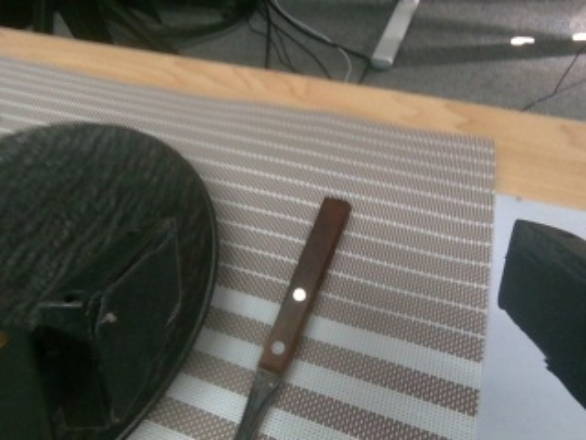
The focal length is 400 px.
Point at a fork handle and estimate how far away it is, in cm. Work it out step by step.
Location: (303, 283)
Opposite edges: (271, 370), (339, 200)
Size in pixels = sqrt((339 - 271)^2 + (370 - 200)^2) = 183 px
Physical size: about 9.5 cm
Depth = focal length * physical size / size in pixels = 400 * 9.5 / 183 = 20.8 cm
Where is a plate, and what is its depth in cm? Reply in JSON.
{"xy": [24, 209], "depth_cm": 23.1}
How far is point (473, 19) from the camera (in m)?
1.39
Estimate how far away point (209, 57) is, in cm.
137.5
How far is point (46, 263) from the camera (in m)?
0.21
